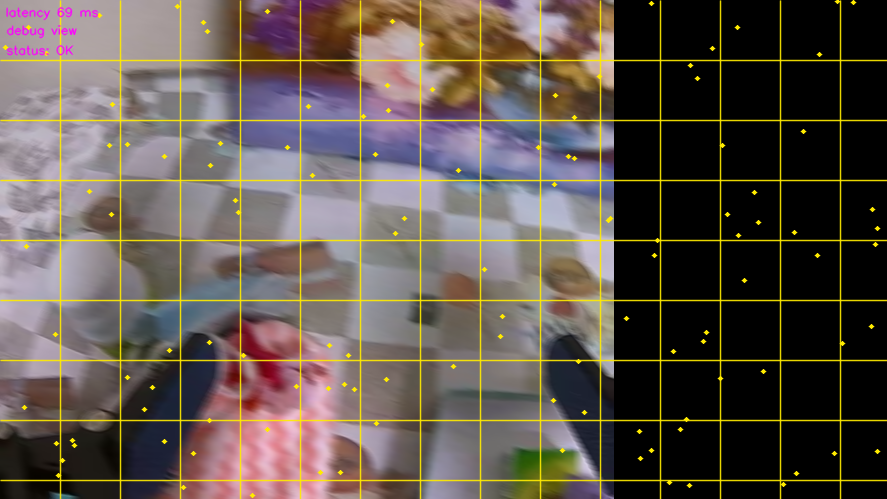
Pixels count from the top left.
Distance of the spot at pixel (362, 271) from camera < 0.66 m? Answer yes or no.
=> yes
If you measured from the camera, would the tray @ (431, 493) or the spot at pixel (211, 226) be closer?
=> the tray @ (431, 493)
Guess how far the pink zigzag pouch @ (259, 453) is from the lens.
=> 0.206 m
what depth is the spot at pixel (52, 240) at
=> 0.346 m
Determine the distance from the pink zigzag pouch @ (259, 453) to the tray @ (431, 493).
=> 0.111 m
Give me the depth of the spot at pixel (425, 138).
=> 0.340 m
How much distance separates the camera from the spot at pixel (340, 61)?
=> 0.313 m
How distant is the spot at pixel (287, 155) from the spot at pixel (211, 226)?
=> 0.104 m
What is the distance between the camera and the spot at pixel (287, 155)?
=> 0.381 m
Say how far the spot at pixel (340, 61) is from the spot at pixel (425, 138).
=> 0.106 m
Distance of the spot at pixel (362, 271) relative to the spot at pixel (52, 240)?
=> 0.310 m
